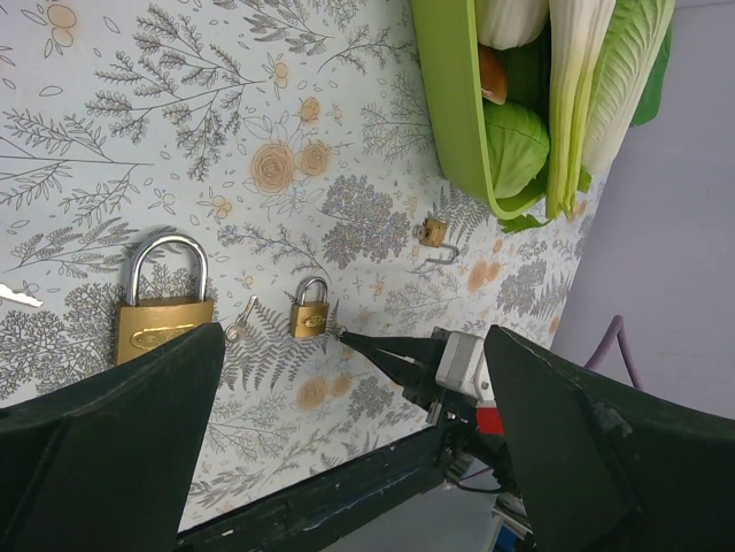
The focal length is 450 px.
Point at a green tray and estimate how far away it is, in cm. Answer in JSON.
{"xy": [445, 23], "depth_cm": 35.6}
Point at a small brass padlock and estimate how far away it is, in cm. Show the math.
Position in the image: (310, 315)
Edge pixels: (310, 278), (310, 336)
Span in the image = 336 - 278 = 58 px
Actual span ≈ 5.5 cm
Depth = focal length × actual span / span in the image = 450 × 5.5 / 58 = 42.7 cm
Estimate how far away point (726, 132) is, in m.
0.743
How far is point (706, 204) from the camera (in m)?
0.764
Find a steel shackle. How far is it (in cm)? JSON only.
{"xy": [159, 240], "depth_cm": 30.3}
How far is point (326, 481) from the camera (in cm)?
54.1
